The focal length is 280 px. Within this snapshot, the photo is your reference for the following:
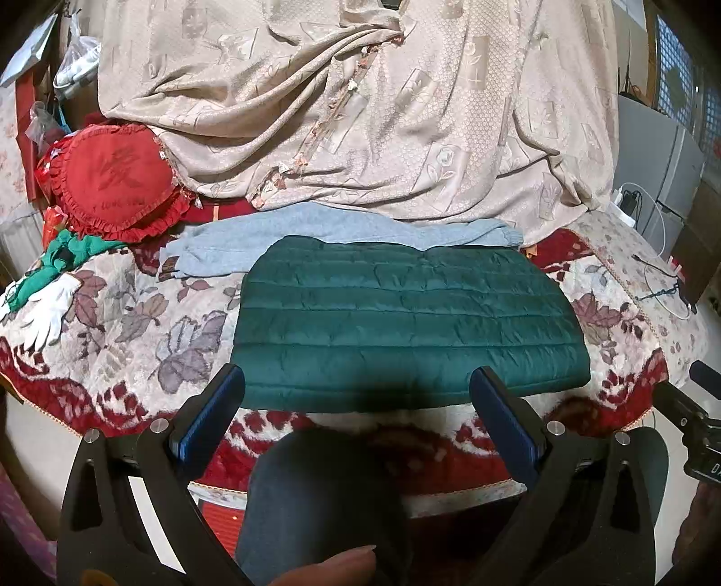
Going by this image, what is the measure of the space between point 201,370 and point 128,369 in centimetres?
15.0

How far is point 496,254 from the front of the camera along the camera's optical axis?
444mm

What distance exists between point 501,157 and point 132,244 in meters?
0.88

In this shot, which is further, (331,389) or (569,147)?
(569,147)

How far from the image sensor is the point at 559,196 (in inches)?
22.37

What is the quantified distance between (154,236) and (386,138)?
59.0cm

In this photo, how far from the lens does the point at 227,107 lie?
45.0 cm

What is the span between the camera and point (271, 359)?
265 mm

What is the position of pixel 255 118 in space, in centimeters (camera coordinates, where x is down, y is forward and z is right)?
(-39.2, 49.5, -22.4)

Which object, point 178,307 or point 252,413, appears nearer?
point 252,413

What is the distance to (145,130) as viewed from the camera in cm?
42.9

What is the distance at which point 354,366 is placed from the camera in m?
0.27

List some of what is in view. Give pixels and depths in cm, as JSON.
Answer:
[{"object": "grey sweater", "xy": [244, 242], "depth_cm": 52.3}]

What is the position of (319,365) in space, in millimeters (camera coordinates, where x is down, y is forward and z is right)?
(69, 266, -37)

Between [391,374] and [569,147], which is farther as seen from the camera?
[569,147]

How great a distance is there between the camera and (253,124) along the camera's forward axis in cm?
50.4

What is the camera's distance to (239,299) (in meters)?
0.40

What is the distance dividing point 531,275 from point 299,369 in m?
0.37
